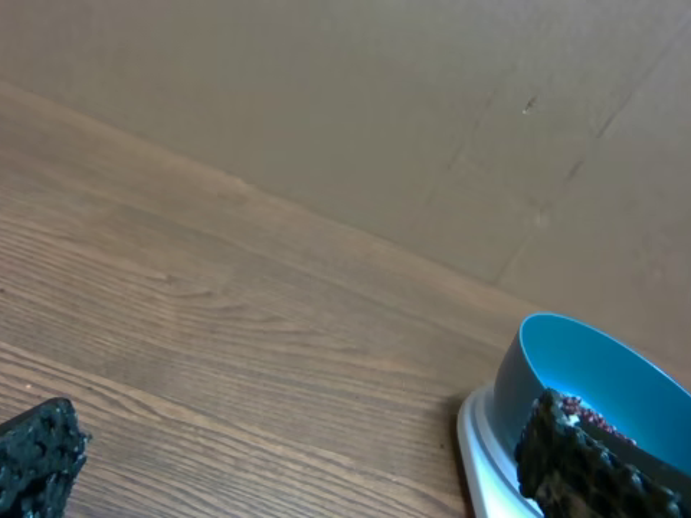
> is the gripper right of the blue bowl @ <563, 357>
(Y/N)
N.
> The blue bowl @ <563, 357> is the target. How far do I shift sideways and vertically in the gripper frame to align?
Right 21.3 centimeters; down 17.4 centimeters.
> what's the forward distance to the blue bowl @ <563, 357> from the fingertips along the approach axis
24.6 centimeters.
